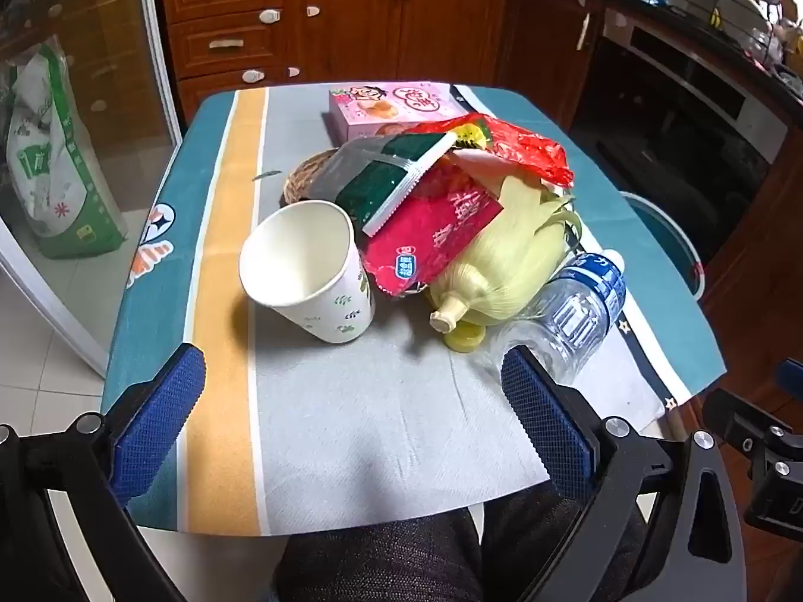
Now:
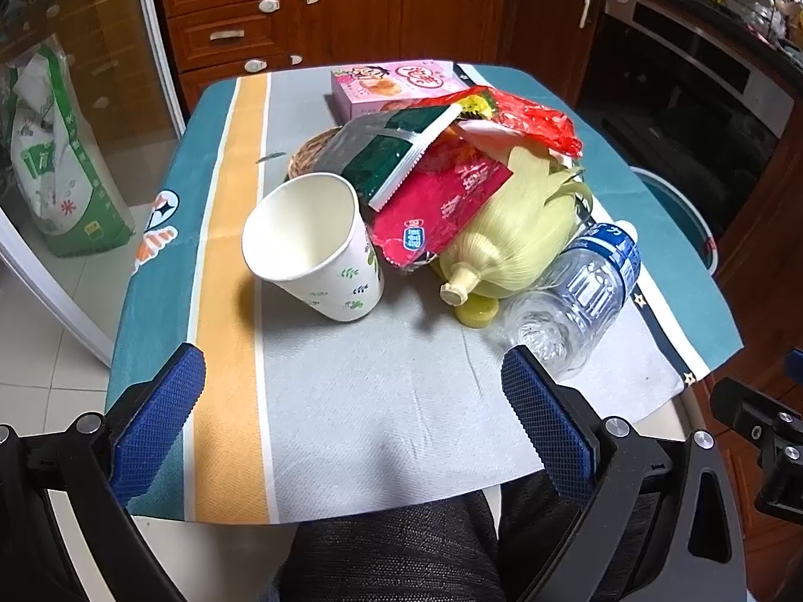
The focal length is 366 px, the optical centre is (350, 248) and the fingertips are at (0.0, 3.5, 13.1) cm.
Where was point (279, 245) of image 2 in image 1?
[275, 270]
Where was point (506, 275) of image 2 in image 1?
[494, 305]
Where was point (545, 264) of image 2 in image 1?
[532, 294]
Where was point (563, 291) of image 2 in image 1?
[548, 321]
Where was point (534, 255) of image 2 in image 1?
[522, 286]
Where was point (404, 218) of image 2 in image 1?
[396, 245]
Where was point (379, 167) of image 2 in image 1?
[374, 194]
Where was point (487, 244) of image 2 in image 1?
[476, 275]
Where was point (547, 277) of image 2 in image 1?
[534, 306]
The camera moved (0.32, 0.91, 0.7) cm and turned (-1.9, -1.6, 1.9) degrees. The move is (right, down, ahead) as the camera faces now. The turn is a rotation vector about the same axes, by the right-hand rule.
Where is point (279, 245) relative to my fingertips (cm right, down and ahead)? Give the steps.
Same point in image 1: (275, 270)
Lens distortion: too large to triangulate
Depth ≈ 22.3 cm
Right of the camera = (x - centre x) · depth / focal length = (279 - 350) · 22.3 / 366 = -4.3 cm
Down from the camera = (y - centre y) · depth / focal length = (245 - 248) · 22.3 / 366 = -0.2 cm
Offset = (right, down, depth) - fingertips = (-4.3, -0.2, 22.3) - (0.0, 3.5, 13.1) = (-4.3, -3.7, 9.2) cm
Between the fingers? no
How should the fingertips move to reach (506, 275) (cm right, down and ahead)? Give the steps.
Same point in image 1: (494, 305)
Lens distortion: too large to triangulate
Depth ≈ 20.4 cm
Right of the camera ≈ 9.3 cm
Down from the camera ≈ 1.6 cm
Offset = (right, down, depth) - fingertips = (9.3, 1.6, 20.4) - (0.0, 3.5, 13.1) = (9.3, -1.9, 7.3) cm
Between the fingers? no
